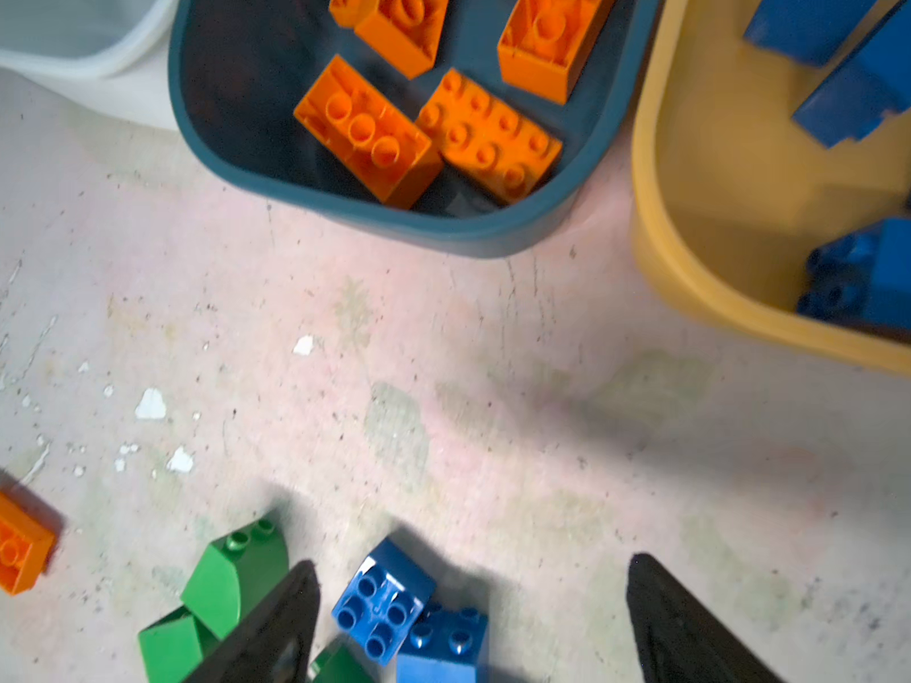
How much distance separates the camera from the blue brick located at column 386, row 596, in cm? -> 16.3 centimetres
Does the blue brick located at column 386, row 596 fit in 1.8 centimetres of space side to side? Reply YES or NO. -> NO
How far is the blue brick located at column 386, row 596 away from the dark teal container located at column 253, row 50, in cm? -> 22.5 centimetres
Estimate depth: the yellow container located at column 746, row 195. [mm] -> 158 millimetres
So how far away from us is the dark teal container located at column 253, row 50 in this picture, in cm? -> 16.5 centimetres
